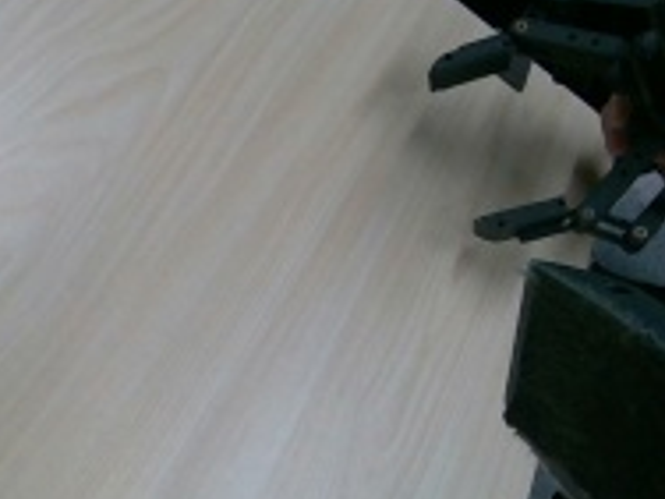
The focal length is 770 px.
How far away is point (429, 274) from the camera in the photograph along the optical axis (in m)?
0.39

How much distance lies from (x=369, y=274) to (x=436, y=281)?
0.04 m

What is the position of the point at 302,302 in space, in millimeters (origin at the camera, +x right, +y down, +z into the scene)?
(-14, 23, 332)

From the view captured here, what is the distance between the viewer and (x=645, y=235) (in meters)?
0.37

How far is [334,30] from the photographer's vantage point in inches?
17.42

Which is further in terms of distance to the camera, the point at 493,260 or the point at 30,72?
the point at 493,260

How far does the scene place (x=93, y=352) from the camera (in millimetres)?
266

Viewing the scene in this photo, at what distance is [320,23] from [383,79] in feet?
0.16

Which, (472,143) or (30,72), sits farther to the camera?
(472,143)

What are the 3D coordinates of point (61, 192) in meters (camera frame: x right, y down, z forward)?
(-0.106, -0.023, 0.289)

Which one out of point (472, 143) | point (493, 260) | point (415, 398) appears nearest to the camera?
point (415, 398)

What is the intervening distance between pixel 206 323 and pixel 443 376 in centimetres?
11.7

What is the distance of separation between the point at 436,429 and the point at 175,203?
0.481 feet

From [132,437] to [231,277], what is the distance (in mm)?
84

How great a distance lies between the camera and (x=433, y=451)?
333 millimetres

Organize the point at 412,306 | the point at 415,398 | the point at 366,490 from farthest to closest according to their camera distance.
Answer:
1. the point at 412,306
2. the point at 415,398
3. the point at 366,490

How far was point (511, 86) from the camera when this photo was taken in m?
0.51

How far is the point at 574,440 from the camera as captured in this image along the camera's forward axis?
0.09m

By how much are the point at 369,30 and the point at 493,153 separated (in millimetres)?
100

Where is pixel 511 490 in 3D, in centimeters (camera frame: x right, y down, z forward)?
(7.4, 10.2, 34.7)

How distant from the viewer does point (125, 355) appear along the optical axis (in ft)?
0.89

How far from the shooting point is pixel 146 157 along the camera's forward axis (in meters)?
0.32

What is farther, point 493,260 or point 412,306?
point 493,260
